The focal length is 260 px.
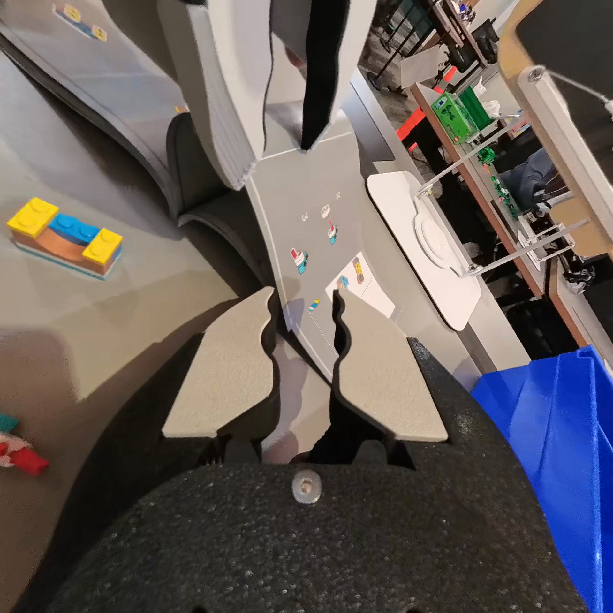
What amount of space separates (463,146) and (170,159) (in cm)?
172.4

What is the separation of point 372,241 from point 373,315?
19.4 centimetres

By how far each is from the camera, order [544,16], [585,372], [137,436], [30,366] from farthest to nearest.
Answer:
[544,16] > [585,372] > [30,366] > [137,436]

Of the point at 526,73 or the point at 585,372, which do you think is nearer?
the point at 585,372

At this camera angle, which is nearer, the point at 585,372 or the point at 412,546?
the point at 412,546

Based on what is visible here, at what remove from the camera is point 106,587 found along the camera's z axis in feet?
0.125

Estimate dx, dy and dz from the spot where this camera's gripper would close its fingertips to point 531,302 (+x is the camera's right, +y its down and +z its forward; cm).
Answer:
(152.3, -1.9, 159.4)

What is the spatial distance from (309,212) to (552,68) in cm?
33.1

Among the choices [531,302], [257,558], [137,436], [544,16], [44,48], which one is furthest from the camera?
[531,302]

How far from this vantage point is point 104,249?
11.3 centimetres

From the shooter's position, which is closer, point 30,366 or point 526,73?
point 30,366

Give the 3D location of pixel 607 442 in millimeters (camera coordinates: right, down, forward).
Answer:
(296, 134, 253)

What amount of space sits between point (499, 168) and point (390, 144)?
212.5 cm

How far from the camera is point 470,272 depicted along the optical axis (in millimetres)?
367

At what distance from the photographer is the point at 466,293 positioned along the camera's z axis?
37.2 cm

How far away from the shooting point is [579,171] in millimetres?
268

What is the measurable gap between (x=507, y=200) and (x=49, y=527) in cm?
208.6

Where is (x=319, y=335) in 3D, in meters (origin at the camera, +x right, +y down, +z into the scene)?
(0.009, 0.020, 0.181)

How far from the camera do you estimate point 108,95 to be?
0.142 metres

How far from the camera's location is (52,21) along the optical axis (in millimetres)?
152

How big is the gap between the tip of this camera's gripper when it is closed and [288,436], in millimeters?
87

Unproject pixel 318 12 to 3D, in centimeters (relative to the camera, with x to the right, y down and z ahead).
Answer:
(0.4, -11.0, 9.7)

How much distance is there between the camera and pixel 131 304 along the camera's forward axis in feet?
0.426

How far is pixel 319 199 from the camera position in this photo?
0.524ft

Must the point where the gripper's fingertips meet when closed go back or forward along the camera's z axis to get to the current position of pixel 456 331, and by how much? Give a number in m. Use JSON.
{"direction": "forward", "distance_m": 0.177}

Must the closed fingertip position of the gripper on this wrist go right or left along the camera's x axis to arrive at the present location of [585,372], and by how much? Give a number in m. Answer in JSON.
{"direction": "right", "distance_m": 0.230}

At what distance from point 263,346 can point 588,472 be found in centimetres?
17.8
